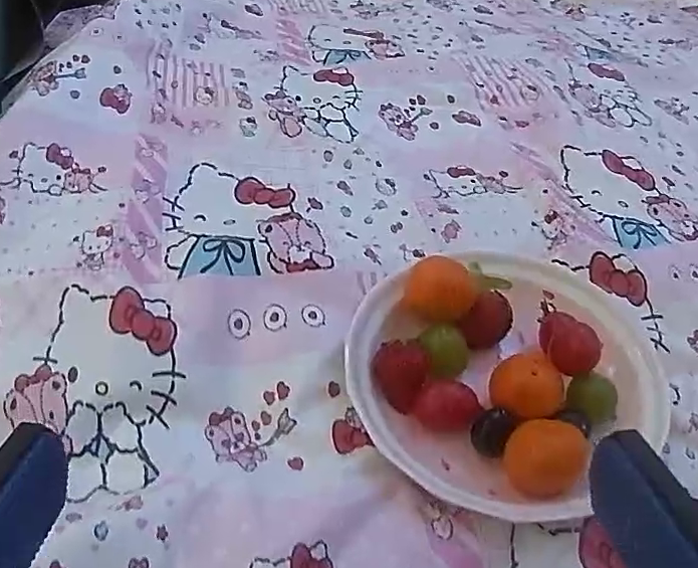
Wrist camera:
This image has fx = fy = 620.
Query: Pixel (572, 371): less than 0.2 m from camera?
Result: no
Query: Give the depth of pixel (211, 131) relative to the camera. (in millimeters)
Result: 501 mm
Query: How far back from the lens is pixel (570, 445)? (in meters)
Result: 0.298 m
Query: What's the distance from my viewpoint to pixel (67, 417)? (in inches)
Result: 11.7 in
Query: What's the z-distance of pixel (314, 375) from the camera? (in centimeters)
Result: 34.6 cm
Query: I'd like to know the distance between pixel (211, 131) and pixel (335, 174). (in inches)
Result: 4.5 in
